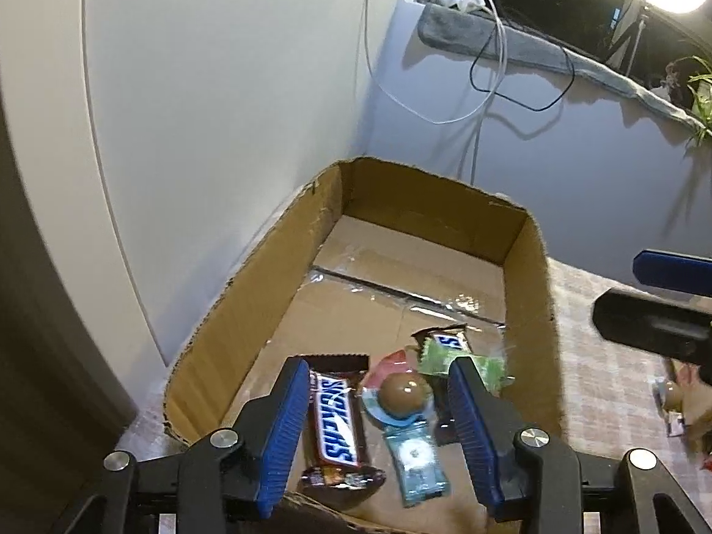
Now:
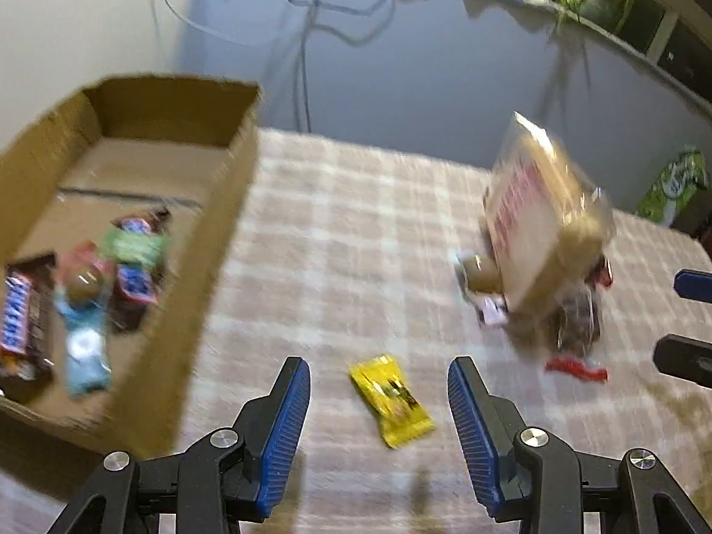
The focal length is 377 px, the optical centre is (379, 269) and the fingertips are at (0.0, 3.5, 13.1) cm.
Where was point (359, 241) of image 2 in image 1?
[595, 364]
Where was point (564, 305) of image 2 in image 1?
out of view
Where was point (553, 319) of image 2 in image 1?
out of view
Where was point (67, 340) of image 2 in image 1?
[395, 449]
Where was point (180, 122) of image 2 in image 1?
[435, 220]
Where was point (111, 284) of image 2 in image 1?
[432, 397]
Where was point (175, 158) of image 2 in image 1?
[441, 259]
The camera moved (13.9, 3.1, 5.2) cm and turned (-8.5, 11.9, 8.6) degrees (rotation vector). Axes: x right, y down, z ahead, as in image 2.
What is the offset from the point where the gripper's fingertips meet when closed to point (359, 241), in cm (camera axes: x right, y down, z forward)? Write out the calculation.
In image 1: (595, 364)
Lens distortion: too large to triangulate
Estimated depth ≈ 25.2 cm
Right of the camera = (x - centre x) × depth / focal length = (359 - 379) × 25.2 / 377 = -1.3 cm
Down from the camera = (y - centre y) × depth / focal length = (241 - 269) × 25.2 / 377 = -1.9 cm
Offset = (right, down, depth) - fingertips = (-1.3, -1.9, 25.2) - (0.0, 3.5, 13.1) = (-1.3, -5.4, 12.1) cm
Between the fingers? no
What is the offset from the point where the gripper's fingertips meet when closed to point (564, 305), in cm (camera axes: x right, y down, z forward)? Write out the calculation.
In image 1: out of view, so can't triangulate
Estimated depth ≈ 22.2 cm
Right of the camera ≈ 12.0 cm
Down from the camera ≈ 2.3 cm
Offset = (right, down, depth) - fingertips = (12.0, 2.3, 22.2) - (0.0, 3.5, 13.1) = (12.0, -1.2, 9.1) cm
Between the fingers? no
